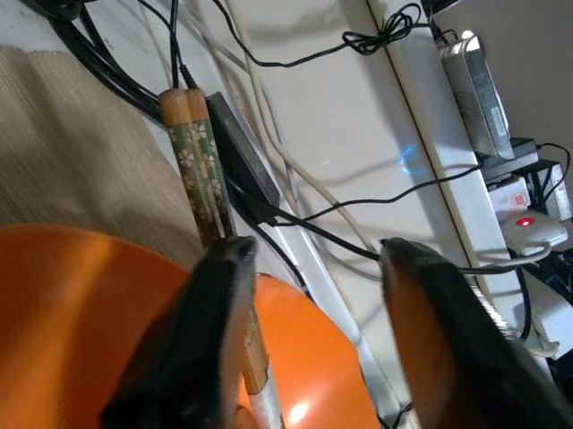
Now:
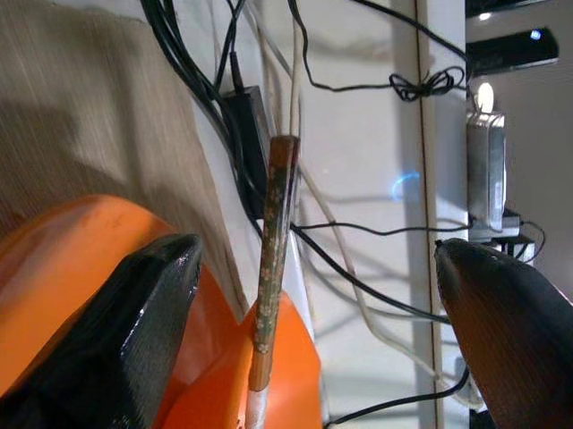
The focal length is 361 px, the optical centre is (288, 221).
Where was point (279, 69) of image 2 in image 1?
[235, 68]
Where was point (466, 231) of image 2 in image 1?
[479, 172]
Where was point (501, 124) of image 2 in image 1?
[476, 46]
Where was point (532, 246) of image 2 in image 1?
[557, 167]
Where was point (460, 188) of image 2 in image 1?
[457, 128]
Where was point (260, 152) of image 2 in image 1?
[239, 155]
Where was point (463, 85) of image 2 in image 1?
[423, 21]
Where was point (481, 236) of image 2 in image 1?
[497, 174]
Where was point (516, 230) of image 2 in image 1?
[534, 156]
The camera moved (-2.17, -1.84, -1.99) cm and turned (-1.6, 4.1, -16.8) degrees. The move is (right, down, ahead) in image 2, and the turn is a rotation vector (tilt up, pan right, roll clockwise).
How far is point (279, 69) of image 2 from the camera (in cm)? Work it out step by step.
Same point in image 1: (235, 68)
Lens distortion: small
Corrected for the turn = (235, 68) rotated by (1.6, -4.1, 16.8) degrees = (257, 42)
Shift in y = 42 - 69 = -27 px
Pixels from centre = 42 - 221 = -179 px
Depth = (focal length × move down - pixels from centre × move ahead) / shift = (361 × (-1.84) - (-179) × (-1.99)) / (-27) = (-664.24 - 356.21) / (-27) = -1020.45 / (-27) = 37.8 cm
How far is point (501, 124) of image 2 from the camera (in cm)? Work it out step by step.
Same point in image 1: (476, 46)
Lens distortion: small
Corrected for the turn = (476, 46) rotated by (1.6, -4.1, 16.8) degrees = (489, 97)
Shift in y = 97 - 124 = -27 px
Pixels from centre = 97 - 221 = -124 px
Depth = (focal length × move down - pixels from centre × move ahead) / shift = (361 × (-1.84) - (-124) × (-1.99)) / (-27) = (-664.24 - 246.76) / (-27) = -911 / (-27) = 33.7 cm
